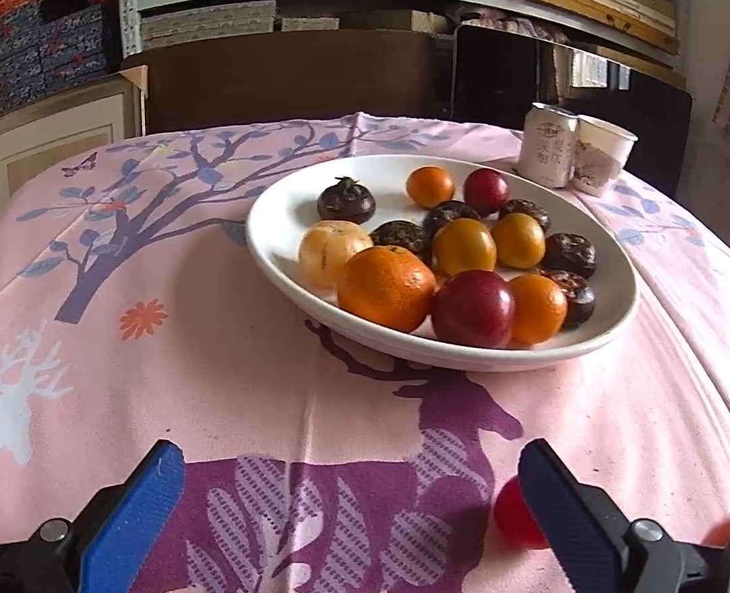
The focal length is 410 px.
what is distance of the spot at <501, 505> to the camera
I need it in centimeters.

The spot at <501, 505> sits about 12.6 centimeters away.

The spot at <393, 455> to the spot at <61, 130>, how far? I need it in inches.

The distance is about 50.2 inches.

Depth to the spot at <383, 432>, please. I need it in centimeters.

Approximately 16.8 centimeters.

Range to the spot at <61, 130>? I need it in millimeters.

Somewhere near 881 millimeters.

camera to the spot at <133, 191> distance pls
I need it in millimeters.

Depth: 368 millimeters.

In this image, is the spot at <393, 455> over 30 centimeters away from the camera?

no

